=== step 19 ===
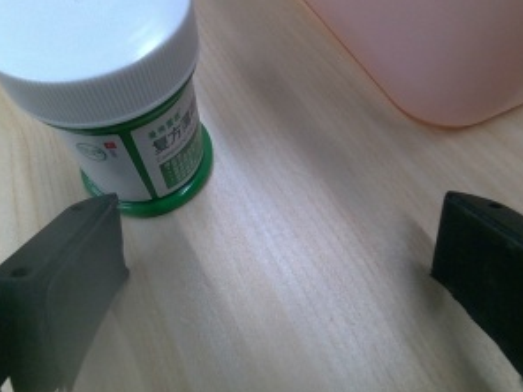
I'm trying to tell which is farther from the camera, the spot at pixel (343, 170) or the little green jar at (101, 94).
the spot at pixel (343, 170)

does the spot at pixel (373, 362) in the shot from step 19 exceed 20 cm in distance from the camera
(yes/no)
no

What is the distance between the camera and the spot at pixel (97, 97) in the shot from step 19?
6.3 cm

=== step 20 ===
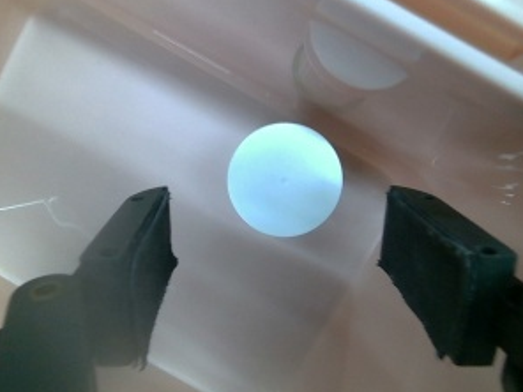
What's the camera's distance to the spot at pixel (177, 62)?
17.9 cm

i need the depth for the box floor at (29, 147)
18.5 cm

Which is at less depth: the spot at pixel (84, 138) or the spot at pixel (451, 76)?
the spot at pixel (451, 76)

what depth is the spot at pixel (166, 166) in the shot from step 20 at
18.6 cm

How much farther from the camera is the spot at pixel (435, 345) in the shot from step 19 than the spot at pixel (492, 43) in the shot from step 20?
2.7 cm

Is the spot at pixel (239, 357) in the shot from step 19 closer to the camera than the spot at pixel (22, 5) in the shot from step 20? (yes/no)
yes

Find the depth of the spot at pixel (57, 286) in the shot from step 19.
6.1 cm

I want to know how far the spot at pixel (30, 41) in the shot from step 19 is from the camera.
6.2 cm

